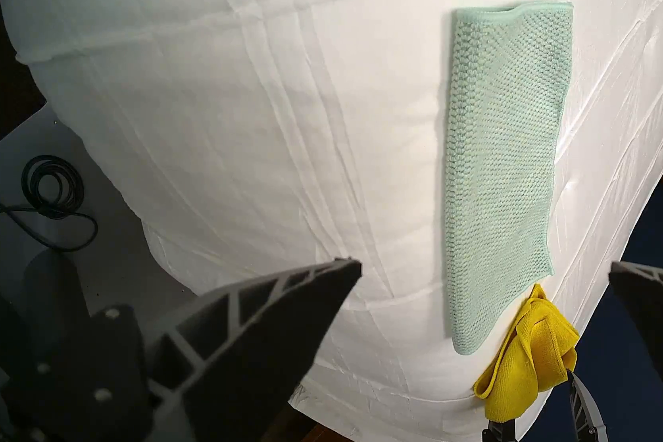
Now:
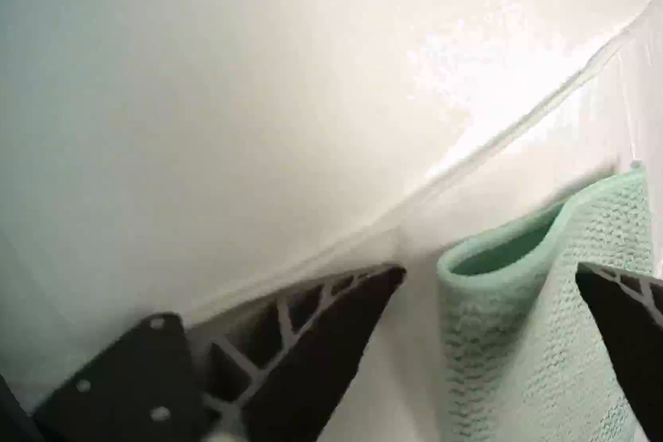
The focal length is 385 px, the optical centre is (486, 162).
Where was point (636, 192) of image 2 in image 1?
[565, 17]
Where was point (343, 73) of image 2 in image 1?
out of view
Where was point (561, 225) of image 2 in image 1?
[512, 10]
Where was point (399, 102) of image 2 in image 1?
out of view
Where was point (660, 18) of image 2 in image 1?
out of view
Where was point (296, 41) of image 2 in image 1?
out of view
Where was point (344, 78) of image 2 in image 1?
out of view
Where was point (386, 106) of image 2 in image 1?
out of view
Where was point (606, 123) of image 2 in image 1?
out of view
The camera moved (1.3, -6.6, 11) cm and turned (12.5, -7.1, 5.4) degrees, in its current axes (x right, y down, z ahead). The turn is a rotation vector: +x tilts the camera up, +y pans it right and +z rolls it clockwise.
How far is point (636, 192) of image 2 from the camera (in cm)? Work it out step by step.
Match in image 1: (565, 17)
Lens distortion: small
With the camera's turn undone = (565, 17) rotated by (-12.5, 7.1, -5.4) degrees = (600, 95)
Parallax in y = 95 − 192 = -97 px
Pixels from centre = 95 − 162 = -67 px
Depth = (focal length × move down − pixels from centre × move ahead) ÷ parallax = (385 × (-6.6) − (-67) × 11) ÷ (-97) = (-2541 − (-737)) ÷ (-97) = -1804 ÷ (-97) = 18.6 cm
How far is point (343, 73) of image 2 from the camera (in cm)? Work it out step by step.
Match in image 1: out of view, so can't triangulate
Depth by eye ≈ 9.0 cm
